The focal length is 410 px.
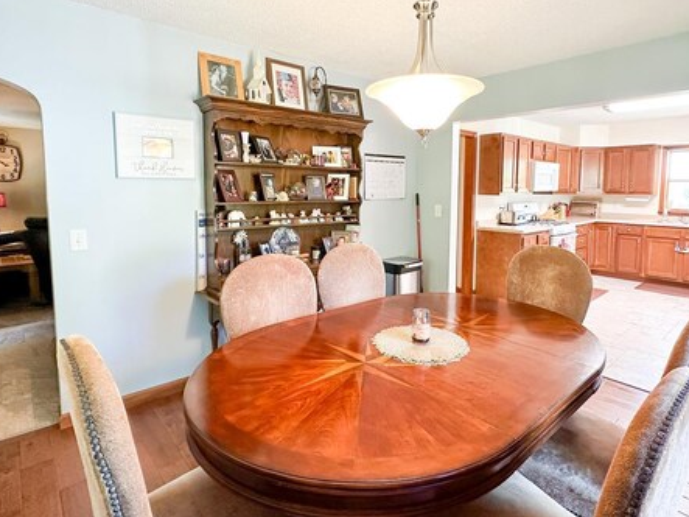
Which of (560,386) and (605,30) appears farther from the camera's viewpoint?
(605,30)

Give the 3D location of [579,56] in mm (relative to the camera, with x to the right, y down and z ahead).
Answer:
(1745, -1497, 2746)

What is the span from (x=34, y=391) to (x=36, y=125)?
5116 millimetres

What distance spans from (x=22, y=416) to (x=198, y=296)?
3.79 feet

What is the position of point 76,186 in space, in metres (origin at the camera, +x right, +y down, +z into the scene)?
(-1.50, -0.43, 2.40)

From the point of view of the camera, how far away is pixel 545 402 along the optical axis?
3.94ft

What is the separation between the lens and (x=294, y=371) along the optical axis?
1425 millimetres

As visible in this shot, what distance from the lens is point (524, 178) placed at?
4.97 m

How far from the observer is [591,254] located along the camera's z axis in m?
6.04

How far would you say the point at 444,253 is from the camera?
157 inches

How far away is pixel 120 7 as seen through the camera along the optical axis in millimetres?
2270

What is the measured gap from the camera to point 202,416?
1.19 m

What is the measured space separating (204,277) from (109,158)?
3.14 ft

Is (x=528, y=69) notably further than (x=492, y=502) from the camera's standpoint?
Yes

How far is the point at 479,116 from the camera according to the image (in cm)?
342

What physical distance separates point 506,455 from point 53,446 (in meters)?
2.44

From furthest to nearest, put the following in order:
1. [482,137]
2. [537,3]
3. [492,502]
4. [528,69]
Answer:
[482,137], [528,69], [537,3], [492,502]

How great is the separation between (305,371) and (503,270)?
3781 mm

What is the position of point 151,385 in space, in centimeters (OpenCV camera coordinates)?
(-124, 81, 286)

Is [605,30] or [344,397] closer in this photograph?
[344,397]

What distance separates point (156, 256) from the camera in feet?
8.95

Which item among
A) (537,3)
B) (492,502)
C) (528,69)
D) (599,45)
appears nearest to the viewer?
(492,502)

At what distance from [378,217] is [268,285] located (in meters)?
1.97
